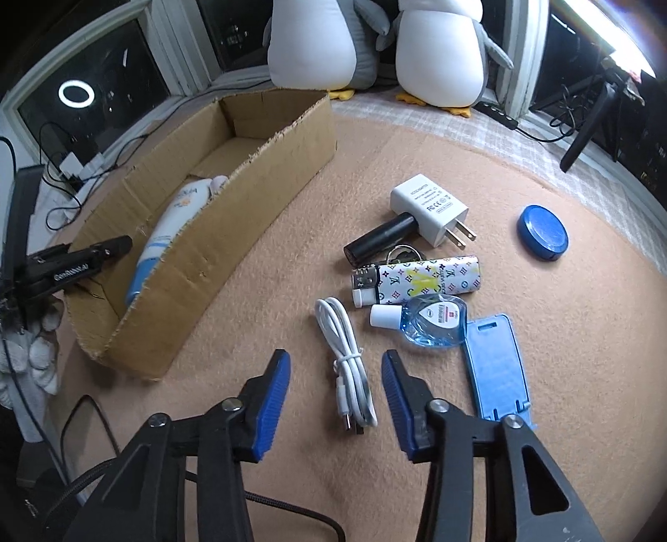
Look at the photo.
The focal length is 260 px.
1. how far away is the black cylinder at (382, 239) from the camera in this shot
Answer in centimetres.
15.9 cm.
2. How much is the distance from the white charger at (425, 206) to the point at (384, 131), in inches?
roughly 5.5 in
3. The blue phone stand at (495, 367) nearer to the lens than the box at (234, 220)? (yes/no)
Yes
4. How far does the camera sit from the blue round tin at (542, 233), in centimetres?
Maybe 14.8 cm.
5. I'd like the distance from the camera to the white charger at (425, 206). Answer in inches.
I'd estimate 6.1 in.
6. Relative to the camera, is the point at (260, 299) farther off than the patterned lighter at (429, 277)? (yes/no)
Yes
